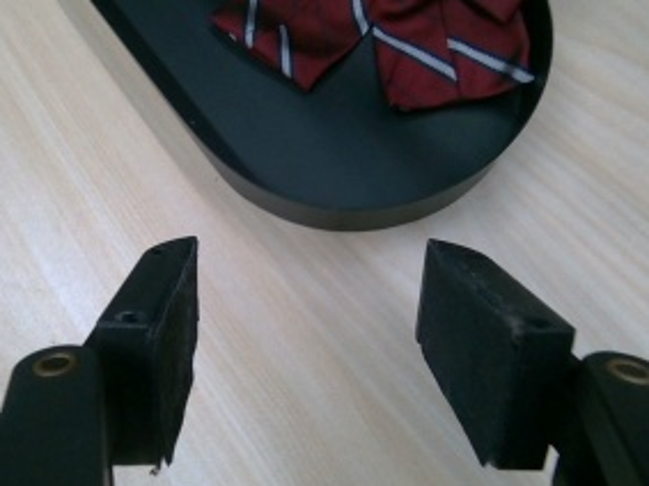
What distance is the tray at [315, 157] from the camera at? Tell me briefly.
In camera coordinates, the tray at [315, 157] has a depth of 22.0 cm.

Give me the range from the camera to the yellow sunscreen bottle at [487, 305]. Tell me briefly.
This image doesn't seem to have a yellow sunscreen bottle in it.

